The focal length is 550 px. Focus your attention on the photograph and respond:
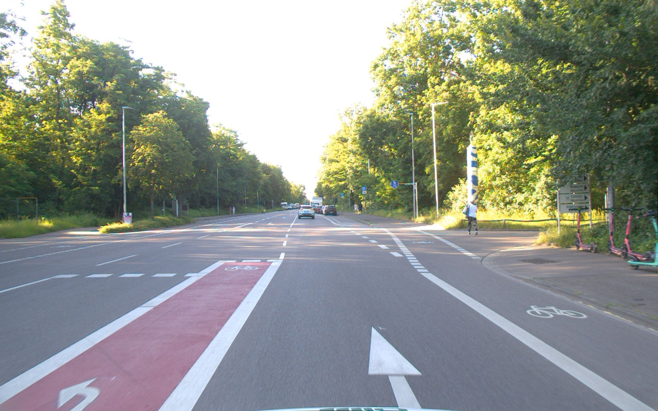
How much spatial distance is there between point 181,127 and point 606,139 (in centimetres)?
4516

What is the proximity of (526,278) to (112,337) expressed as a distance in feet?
27.3

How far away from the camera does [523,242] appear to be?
2052 centimetres

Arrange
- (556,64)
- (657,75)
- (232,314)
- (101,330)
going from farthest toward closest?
(556,64), (657,75), (232,314), (101,330)

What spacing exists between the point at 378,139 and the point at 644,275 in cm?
4174

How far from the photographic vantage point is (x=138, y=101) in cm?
6082

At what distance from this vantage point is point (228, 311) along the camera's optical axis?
7.78m

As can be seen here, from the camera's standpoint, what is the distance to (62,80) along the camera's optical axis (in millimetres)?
54672

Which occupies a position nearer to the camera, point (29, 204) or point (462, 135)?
point (462, 135)

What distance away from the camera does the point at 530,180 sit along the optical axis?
3427 centimetres

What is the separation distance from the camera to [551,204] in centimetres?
3285

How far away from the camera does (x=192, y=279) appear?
11.2m

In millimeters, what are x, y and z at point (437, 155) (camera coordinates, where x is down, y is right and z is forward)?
(-3546, 8149, 43761)

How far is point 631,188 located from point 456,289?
601 centimetres

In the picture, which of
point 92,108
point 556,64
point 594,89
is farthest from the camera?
point 92,108

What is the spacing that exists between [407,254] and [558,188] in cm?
454

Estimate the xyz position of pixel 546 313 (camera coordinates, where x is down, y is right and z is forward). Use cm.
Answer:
(150, 299, 778)

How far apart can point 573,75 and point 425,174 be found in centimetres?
3395

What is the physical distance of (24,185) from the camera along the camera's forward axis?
49.3m

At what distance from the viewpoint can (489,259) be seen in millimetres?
15333

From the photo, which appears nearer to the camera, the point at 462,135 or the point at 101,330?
the point at 101,330

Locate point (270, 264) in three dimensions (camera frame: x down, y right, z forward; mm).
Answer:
(1469, -1564, 13552)

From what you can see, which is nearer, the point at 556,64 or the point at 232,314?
the point at 232,314
